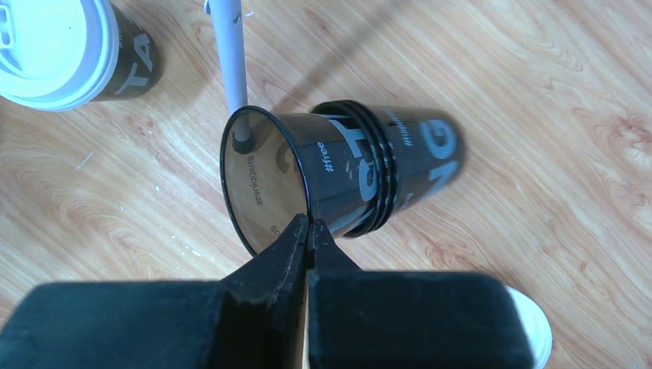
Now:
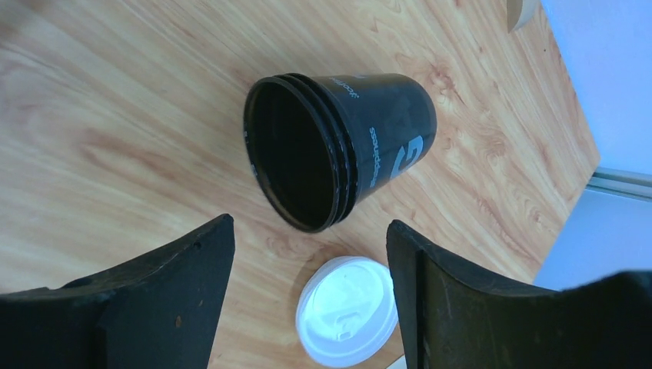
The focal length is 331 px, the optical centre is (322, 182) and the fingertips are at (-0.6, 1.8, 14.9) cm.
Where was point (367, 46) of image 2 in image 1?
[540, 101]
